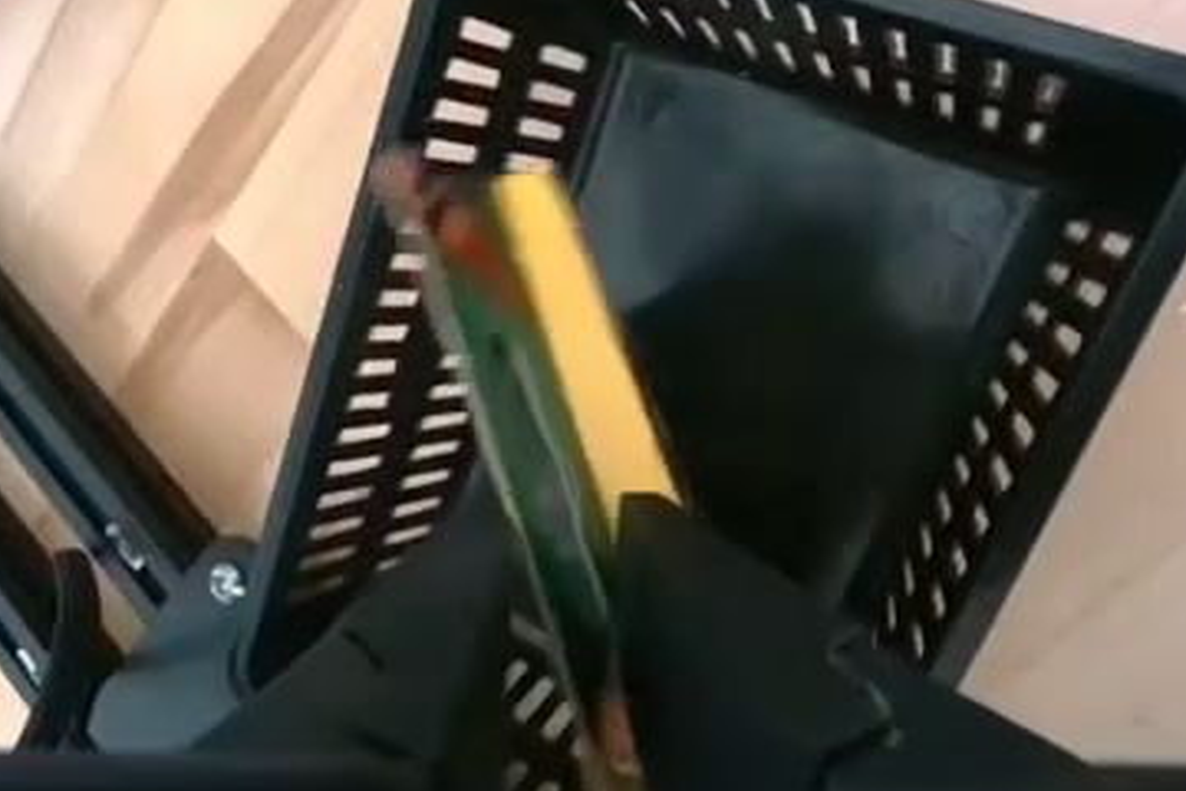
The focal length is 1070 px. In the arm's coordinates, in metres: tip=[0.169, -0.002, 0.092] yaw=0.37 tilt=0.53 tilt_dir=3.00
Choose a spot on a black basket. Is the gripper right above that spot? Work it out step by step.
Black basket: at (897, 176)
Spot straight below the gripper: (556, 542)
Offset right in the image ≈ 0.023 m
Offset up in the image ≈ 0.043 m
Image right, in the arm's axes = (cos(yaw), sin(yaw)) = (cos(0.37), sin(0.37)) = (0.932, 0.362)
Image up, in the arm's axes = (-sin(yaw), cos(yaw)) = (-0.362, 0.932)
Move = offset right · image right + offset up · image up = 0.023 · (0.932, 0.362) + 0.043 · (-0.362, 0.932) = (0.006, 0.048) m
New position = tip + move = (0.169, -0.002) + (0.006, 0.048) = (0.175, 0.046) m
Distance to move = √(0.006² + 0.048²) = 0.048 m
Lined up (within 0.02 m)? 0.048 ≥ 0.02, so no
